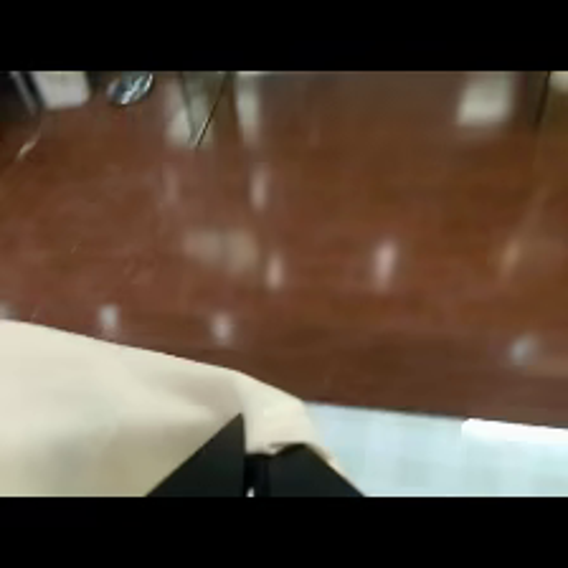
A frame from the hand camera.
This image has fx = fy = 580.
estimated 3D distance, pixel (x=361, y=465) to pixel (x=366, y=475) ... 0.014 meters.
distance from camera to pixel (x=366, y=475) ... 0.696 meters.
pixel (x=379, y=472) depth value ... 0.696 meters.
